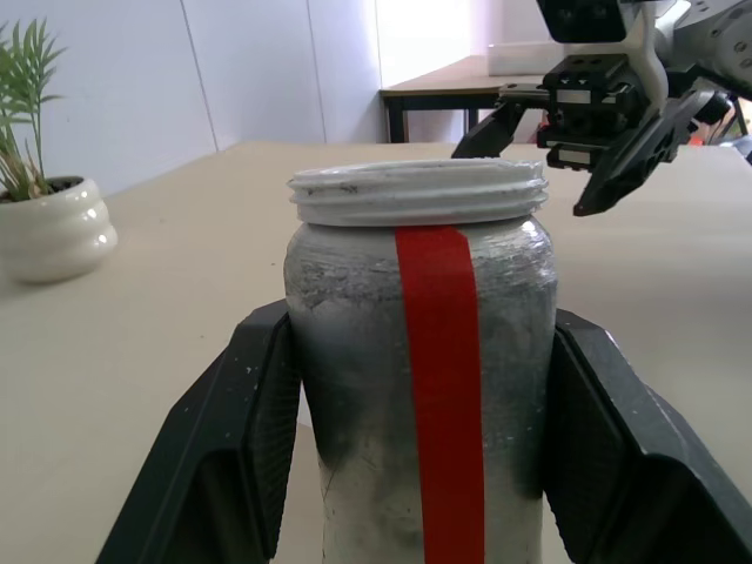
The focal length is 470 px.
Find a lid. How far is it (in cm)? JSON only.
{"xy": [450, 190], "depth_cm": 6.8}
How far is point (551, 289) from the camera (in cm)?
7.3
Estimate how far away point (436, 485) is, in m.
0.072
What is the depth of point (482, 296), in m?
0.066
